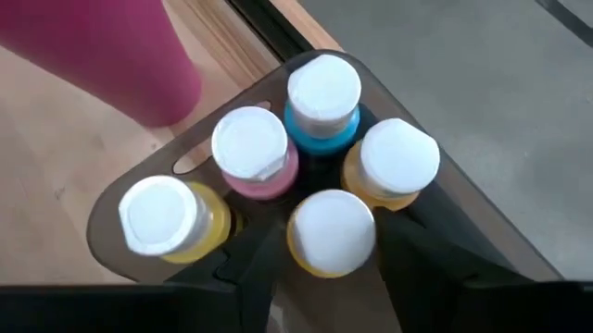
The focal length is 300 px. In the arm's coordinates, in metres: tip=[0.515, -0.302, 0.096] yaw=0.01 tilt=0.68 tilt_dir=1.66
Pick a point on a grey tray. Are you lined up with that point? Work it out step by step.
Grey tray: at (464, 230)
Going straight down, the gripper lands at: (332, 218)
Error right in the picture ≈ 0.080 m
Error up in the picture ≈ 0.004 m
Picture right, in the arm's axes = (cos(yaw), sin(yaw)) = (cos(0.01), sin(0.01)) = (1.000, 0.010)
Picture up, in the arm's axes = (-sin(yaw), cos(yaw)) = (-0.010, 1.000)
Move = error right * picture right + error up * picture up = 0.080 * (1.000, 0.010) + 0.004 * (-0.010, 1.000) = (0.080, 0.005) m
Goal = tip + move = (0.515, -0.302) + (0.080, 0.005) = (0.595, -0.297) m
Length of the move = sqrt(0.080^2 + 0.005^2) = 0.080 m
Lined up (within 0.02 m)? 0.080 >= 0.02, so no
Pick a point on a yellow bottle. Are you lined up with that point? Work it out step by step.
Yellow bottle: at (331, 234)
Going straight down, the gripper lands at: (332, 218)
Error right in the picture ≈ -0.001 m
Error up in the picture ≈ -0.006 m
Picture right, in the arm's axes = (cos(yaw), sin(yaw)) = (cos(0.01), sin(0.01)) = (1.000, 0.010)
Picture up, in the arm's axes = (-sin(yaw), cos(yaw)) = (-0.010, 1.000)
Move = error right * picture right + error up * picture up = -0.001 * (1.000, 0.010) + (-0.006) * (-0.010, 1.000) = (-0.001, -0.006) m
Goal = tip + move = (0.515, -0.302) + (-0.001, -0.006) = (0.514, -0.308) m
Length of the move = sqrt((-0.001)^2 + (-0.006)^2) = 0.006 m
Lined up (within 0.02 m)? 0.006 < 0.02, so yes
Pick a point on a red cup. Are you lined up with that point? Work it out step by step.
Red cup: at (102, 55)
Going straight down, the gripper lands at: (332, 218)
Error right in the picture ≈ -0.103 m
Error up in the picture ≈ 0.076 m
Picture right, in the arm's axes = (cos(yaw), sin(yaw)) = (cos(0.01), sin(0.01)) = (1.000, 0.010)
Picture up, in the arm's axes = (-sin(yaw), cos(yaw)) = (-0.010, 1.000)
Move = error right * picture right + error up * picture up = -0.103 * (1.000, 0.010) + 0.076 * (-0.010, 1.000) = (-0.104, 0.075) m
Goal = tip + move = (0.515, -0.302) + (-0.104, 0.075) = (0.411, -0.227) m
Length of the move = sqrt((-0.104)^2 + 0.075^2) = 0.128 m
Lined up (within 0.02 m)? 0.128 >= 0.02, so no
